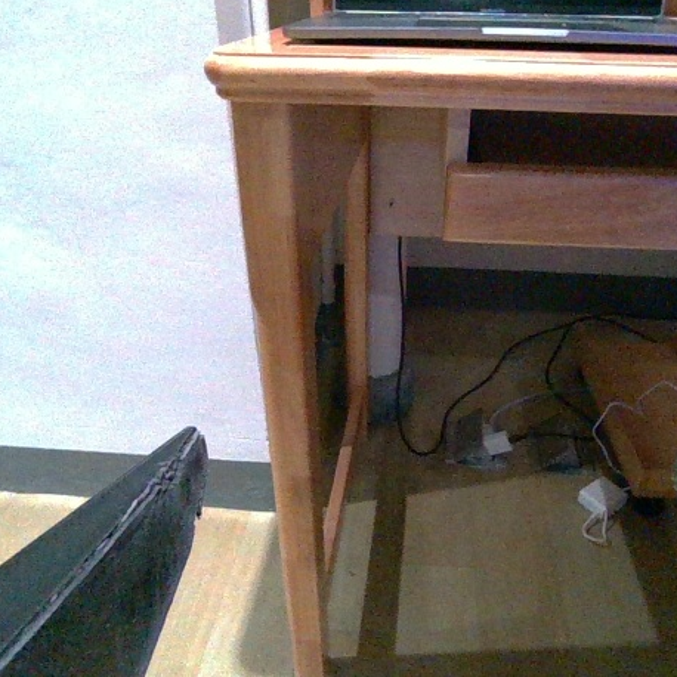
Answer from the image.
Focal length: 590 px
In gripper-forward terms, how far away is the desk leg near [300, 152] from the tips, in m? About 0.314 meters.
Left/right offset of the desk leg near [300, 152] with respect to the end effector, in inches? Left: 2.5 inches.
